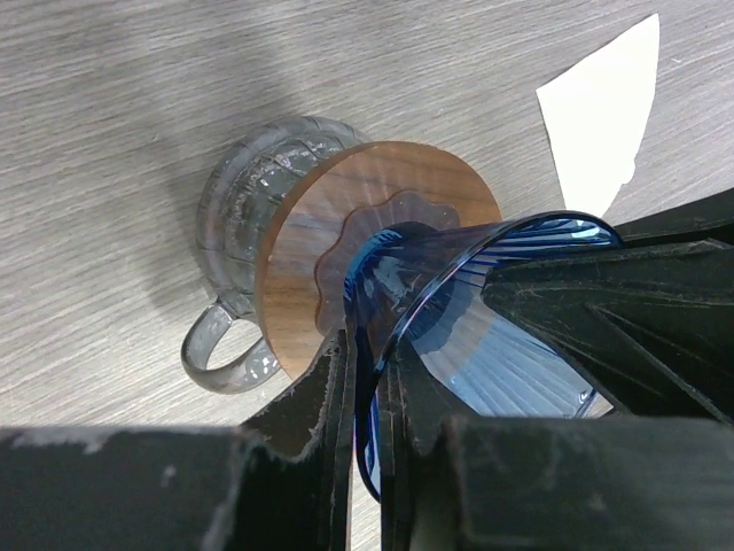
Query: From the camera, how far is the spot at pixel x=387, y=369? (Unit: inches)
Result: About 4.2 inches.
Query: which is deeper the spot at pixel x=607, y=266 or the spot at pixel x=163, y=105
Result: The spot at pixel x=163, y=105.
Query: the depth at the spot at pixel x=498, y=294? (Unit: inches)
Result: About 6.1 inches.
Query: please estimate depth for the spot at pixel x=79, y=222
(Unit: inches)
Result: About 8.7 inches.
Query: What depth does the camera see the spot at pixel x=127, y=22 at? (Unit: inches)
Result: About 8.2 inches.
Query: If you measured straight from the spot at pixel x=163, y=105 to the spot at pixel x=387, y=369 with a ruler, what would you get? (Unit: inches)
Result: About 7.0 inches.
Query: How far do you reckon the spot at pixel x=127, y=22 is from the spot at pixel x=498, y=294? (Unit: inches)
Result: About 7.4 inches.
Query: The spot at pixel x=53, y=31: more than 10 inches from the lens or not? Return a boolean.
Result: False
